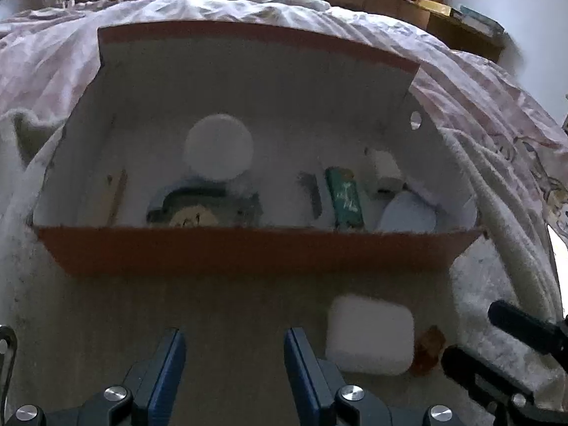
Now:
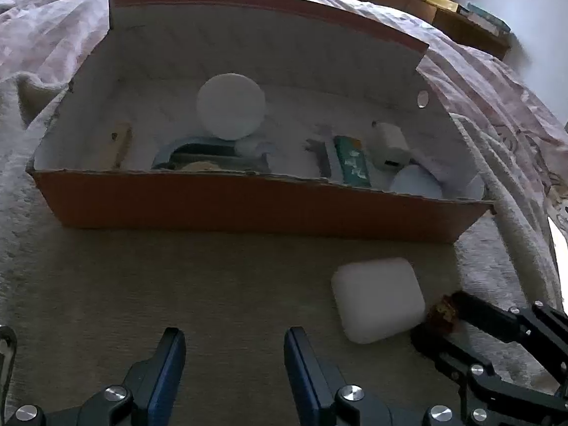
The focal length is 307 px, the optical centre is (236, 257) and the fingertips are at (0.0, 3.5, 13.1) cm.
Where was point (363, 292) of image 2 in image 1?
[355, 329]
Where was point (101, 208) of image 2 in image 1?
[98, 258]
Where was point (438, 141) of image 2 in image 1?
[430, 165]
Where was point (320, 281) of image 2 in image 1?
[312, 318]
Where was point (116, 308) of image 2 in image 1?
[116, 352]
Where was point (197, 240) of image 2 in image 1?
[192, 284]
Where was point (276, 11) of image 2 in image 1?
[263, 42]
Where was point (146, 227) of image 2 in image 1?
[143, 273]
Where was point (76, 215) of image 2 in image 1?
[75, 265]
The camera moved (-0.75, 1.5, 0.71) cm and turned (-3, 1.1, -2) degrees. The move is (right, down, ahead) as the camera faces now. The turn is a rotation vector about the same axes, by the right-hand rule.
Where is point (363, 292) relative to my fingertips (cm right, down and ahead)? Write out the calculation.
Same point in image 1: (355, 329)
Lens distortion: too large to triangulate
Depth by eye ≈ 14.7 cm
Right of the camera ≈ 6.5 cm
Down from the camera ≈ 1.8 cm
Offset = (right, down, depth) - fingertips = (6.5, 1.8, 14.7) - (0.0, 3.5, 13.1) = (6.5, -1.7, 1.6) cm
Would the fingertips close on that exact spot? no
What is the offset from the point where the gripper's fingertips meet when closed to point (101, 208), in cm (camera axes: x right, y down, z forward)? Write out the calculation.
Same point in image 1: (98, 258)
Lens distortion: too large to triangulate
Depth by eye ≈ 14.4 cm
Right of the camera ≈ -6.9 cm
Down from the camera ≈ -2.5 cm
Offset = (right, down, depth) - fingertips = (-6.9, -2.5, 14.4) - (0.0, 3.5, 13.1) = (-6.9, -6.0, 1.3) cm
Would the fingertips close on that exact spot? no
